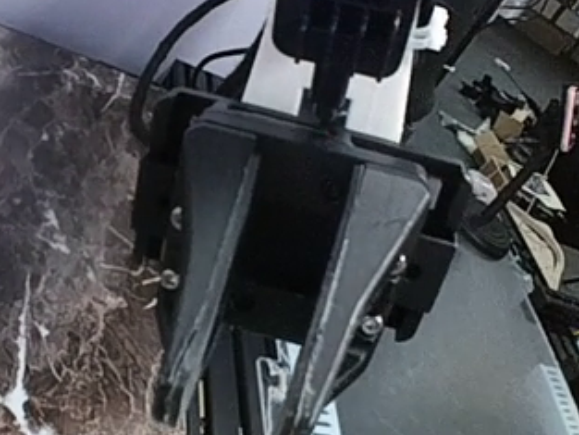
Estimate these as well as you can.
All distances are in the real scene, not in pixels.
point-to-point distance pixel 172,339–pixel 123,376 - 28.7 cm
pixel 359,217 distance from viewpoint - 15.9 cm
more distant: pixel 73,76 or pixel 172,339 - pixel 73,76
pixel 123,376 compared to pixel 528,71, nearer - pixel 123,376
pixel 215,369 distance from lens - 44.2 cm
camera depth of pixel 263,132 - 17.8 cm
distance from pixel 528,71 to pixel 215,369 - 512.4 cm
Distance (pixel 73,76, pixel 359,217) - 52.1 cm
